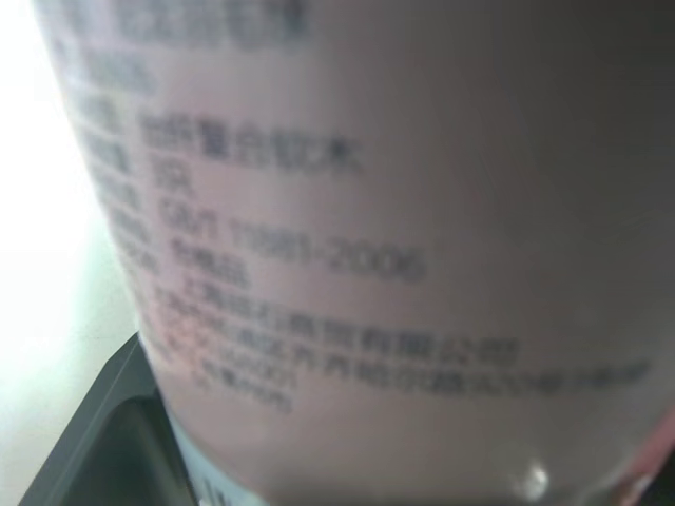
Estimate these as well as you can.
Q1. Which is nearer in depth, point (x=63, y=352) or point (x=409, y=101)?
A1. point (x=409, y=101)

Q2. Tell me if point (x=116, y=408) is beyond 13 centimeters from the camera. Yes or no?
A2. no

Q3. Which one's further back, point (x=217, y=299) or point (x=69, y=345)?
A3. point (x=69, y=345)

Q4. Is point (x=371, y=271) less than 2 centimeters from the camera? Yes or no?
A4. no

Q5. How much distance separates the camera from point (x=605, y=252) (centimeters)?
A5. 4.0

